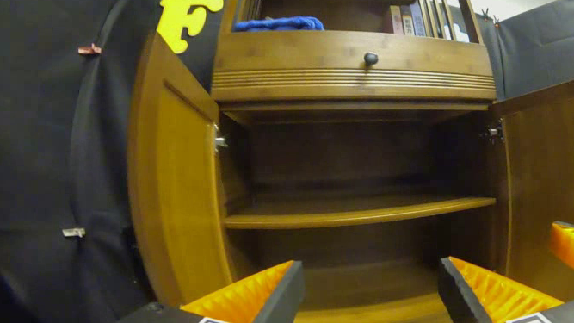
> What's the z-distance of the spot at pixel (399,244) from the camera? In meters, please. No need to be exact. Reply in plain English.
0.85 meters, roughly.
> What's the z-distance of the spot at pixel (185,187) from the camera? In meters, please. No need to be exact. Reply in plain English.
0.33 meters, roughly.
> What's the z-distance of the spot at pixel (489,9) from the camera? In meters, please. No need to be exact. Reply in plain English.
1.25 meters, roughly.
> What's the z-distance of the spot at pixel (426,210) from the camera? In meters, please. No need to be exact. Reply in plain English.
0.47 meters, roughly.
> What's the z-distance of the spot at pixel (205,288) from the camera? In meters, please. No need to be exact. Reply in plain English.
0.32 meters, roughly.
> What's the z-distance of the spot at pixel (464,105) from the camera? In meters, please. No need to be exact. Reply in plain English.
0.47 meters, roughly.
